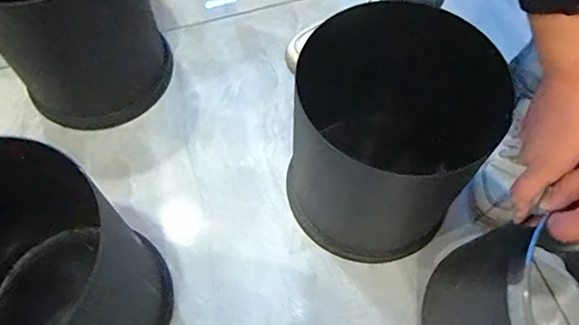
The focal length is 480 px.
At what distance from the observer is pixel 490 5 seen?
35.15 inches

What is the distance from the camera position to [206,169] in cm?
71.1

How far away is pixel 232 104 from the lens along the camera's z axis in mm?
762

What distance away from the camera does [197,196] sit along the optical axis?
27.14 inches

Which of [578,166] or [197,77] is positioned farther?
[197,77]

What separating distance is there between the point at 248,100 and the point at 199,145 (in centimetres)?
10.7

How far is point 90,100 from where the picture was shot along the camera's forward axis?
28.73 inches

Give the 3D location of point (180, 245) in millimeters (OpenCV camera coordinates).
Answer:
(-148, 113, 653)

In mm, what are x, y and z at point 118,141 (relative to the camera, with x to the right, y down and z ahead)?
(-257, -32, 727)

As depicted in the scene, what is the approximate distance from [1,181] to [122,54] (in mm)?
278

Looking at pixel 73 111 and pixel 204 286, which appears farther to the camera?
pixel 73 111

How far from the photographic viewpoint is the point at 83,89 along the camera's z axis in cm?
72.4

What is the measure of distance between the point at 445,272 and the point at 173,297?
13.72 inches

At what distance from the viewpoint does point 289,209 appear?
0.681 metres

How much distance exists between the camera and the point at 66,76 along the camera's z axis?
714 mm

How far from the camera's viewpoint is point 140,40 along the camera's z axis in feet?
2.418

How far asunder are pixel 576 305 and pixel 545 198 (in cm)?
31.8

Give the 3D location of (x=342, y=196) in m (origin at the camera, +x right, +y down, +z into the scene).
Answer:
(0.062, 0.039, 0.569)

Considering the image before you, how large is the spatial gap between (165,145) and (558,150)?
0.534 m

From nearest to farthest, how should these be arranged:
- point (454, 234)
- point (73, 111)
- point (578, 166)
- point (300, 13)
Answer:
1. point (578, 166)
2. point (454, 234)
3. point (73, 111)
4. point (300, 13)

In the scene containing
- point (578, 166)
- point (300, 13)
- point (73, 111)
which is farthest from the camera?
point (300, 13)

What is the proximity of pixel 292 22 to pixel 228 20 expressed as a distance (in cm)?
11.2

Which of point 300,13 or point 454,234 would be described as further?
point 300,13
